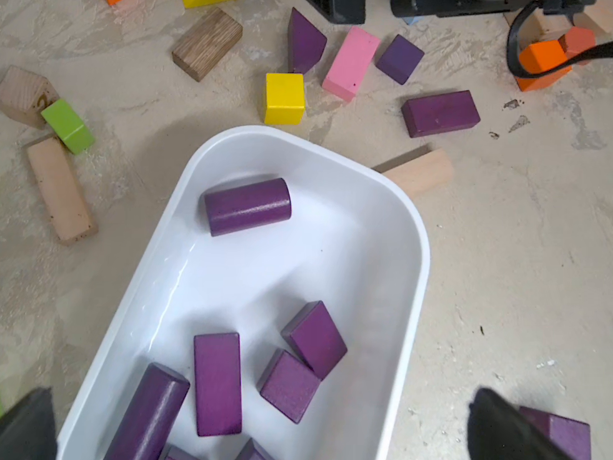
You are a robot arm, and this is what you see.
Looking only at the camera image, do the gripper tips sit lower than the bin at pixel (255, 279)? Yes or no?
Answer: Yes
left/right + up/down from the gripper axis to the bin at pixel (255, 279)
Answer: 0.3in to the left, 4.6in down
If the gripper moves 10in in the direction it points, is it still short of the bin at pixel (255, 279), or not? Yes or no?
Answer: No
